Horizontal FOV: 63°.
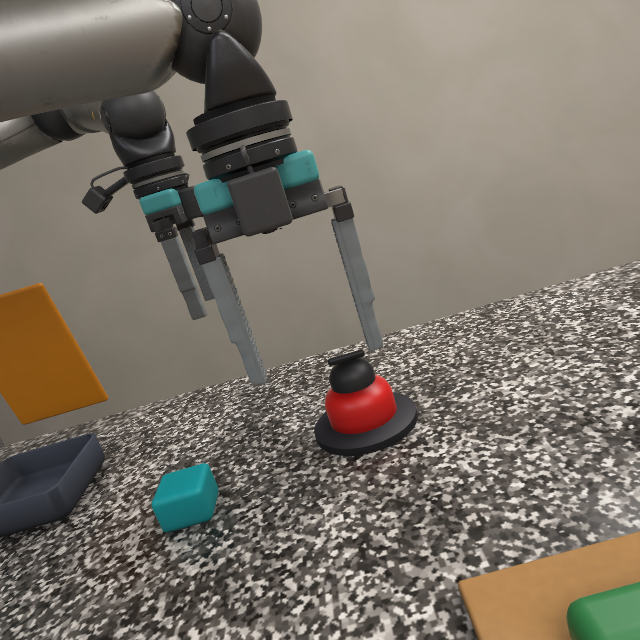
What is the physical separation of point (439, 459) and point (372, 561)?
3.46 inches

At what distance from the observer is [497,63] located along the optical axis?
1.79 meters

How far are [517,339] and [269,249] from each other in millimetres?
1544

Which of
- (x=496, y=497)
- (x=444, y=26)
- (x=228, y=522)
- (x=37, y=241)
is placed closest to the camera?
(x=496, y=497)

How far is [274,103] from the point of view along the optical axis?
319mm

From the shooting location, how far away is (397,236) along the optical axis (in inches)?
76.52

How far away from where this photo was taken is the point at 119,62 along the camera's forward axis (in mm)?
297

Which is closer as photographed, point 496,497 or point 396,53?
point 496,497

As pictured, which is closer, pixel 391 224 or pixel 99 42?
pixel 99 42

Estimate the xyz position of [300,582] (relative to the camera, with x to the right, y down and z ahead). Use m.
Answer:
(-0.010, 0.135, 0.267)

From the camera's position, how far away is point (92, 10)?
0.28 meters

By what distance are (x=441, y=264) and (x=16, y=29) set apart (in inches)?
71.55

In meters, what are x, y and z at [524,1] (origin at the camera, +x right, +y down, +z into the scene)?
(0.687, -1.070, 1.737)

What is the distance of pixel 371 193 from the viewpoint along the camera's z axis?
6.212ft

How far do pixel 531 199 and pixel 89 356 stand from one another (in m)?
1.79

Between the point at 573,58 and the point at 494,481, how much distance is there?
196.4 centimetres

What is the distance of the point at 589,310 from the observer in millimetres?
473

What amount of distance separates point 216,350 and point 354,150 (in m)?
0.92

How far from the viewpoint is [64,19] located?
11.13 inches

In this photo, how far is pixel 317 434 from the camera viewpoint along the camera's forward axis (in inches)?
15.35

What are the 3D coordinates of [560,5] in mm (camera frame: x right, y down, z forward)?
(812, -1061, 1746)

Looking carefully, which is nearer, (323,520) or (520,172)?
(323,520)

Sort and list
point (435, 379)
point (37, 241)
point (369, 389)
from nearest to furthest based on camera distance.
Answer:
point (369, 389) < point (435, 379) < point (37, 241)
